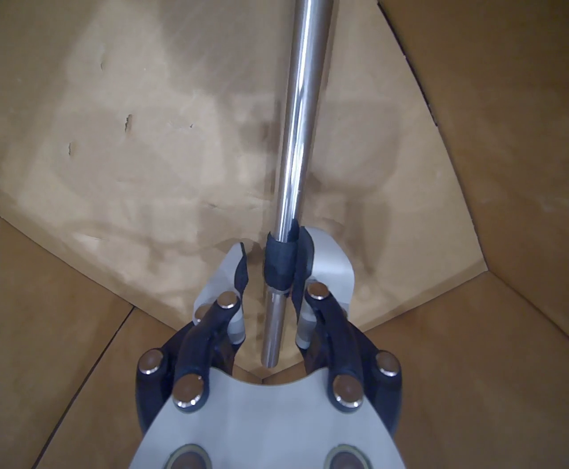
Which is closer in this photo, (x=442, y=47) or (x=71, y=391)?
(x=442, y=47)

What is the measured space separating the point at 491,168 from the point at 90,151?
18.0cm

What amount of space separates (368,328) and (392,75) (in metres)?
0.168

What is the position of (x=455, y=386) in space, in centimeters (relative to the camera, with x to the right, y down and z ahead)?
(10.2, 8.4, 11.5)

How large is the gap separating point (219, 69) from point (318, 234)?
0.277ft

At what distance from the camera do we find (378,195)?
4.50 inches

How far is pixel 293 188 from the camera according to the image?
3.98 inches

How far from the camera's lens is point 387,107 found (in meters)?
0.093

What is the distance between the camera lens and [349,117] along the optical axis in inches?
3.75

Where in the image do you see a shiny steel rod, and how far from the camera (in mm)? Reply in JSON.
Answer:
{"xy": [299, 133], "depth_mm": 90}

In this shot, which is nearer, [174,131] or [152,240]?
[174,131]

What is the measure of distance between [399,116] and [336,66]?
3.7cm

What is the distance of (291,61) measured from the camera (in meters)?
0.080

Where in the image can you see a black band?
[279,262]

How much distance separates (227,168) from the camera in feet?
0.351

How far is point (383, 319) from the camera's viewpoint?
16.6 centimetres

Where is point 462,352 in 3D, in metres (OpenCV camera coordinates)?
(0.113, 0.069, 0.124)

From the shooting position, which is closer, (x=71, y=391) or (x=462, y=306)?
(x=71, y=391)

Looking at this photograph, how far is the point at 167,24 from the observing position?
0.254 ft
